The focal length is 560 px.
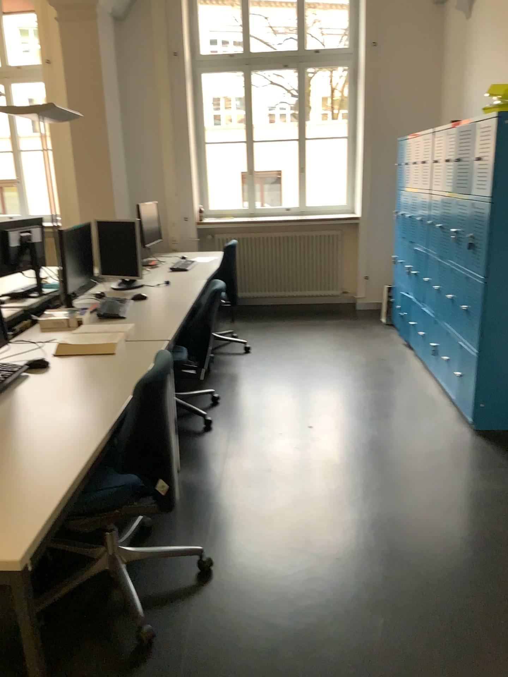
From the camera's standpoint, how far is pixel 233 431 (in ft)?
11.0

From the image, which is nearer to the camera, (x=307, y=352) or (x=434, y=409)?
(x=434, y=409)

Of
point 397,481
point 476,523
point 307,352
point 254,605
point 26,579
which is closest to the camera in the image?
point 26,579

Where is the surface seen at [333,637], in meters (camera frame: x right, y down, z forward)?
(0.27, 1.01, 1.87)

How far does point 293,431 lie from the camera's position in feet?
11.0

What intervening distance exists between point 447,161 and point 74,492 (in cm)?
275

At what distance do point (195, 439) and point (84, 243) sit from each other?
1633 mm

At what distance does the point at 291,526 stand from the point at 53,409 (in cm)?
115

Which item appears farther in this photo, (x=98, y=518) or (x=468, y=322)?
(x=468, y=322)

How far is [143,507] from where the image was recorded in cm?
205

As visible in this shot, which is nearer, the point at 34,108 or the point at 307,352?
the point at 34,108

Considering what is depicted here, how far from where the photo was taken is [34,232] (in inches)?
157

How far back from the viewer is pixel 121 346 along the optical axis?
8.45 feet

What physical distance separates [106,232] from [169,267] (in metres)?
0.97

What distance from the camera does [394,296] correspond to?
480 centimetres

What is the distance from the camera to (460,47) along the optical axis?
4.58 m

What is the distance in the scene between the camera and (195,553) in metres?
2.24

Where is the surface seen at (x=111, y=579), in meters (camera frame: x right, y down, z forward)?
(-0.53, 0.93, 2.10)

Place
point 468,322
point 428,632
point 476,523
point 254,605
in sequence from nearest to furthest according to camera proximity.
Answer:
1. point 428,632
2. point 254,605
3. point 476,523
4. point 468,322

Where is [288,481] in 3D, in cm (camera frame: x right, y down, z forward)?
(18, 75, 280)

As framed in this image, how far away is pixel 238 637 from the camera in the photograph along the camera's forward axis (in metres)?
1.87

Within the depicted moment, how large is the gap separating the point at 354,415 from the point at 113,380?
1.84 m

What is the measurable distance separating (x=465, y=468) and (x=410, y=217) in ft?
6.77
